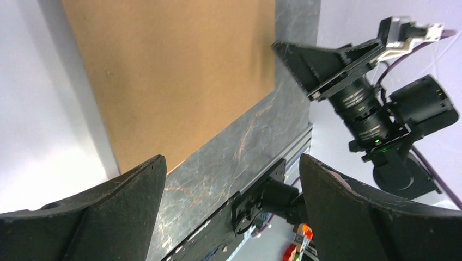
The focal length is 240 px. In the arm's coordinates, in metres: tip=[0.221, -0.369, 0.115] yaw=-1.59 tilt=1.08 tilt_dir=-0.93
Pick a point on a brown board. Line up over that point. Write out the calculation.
Brown board: at (177, 54)
Where the gripper would land: (137, 133)
Offset right in the picture: about 0.050 m
Offset up in the picture: about 0.065 m
Picture right, in the arm's axes = (cos(yaw), sin(yaw)) = (cos(-1.59), sin(-1.59)) = (-0.019, -1.000)
Picture up, in the arm's axes = (-sin(yaw), cos(yaw)) = (1.000, -0.019)
Move = offset right * picture right + offset up * picture up = 0.050 * (-0.019, -1.000) + 0.065 * (1.000, -0.019) = (0.064, -0.051) m
Goal = tip + move = (0.221, -0.369) + (0.064, -0.051) = (0.285, -0.420) m
Distance to move = sqrt(0.064^2 + (-0.051)^2) = 0.082 m
Lined up before the move (within 0.02 m)? 0.082 >= 0.02, so no
